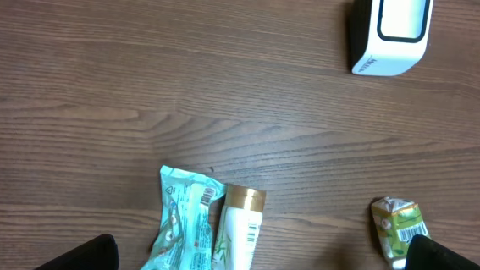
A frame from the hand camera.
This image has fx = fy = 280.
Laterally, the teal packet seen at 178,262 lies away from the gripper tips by 23 mm left.
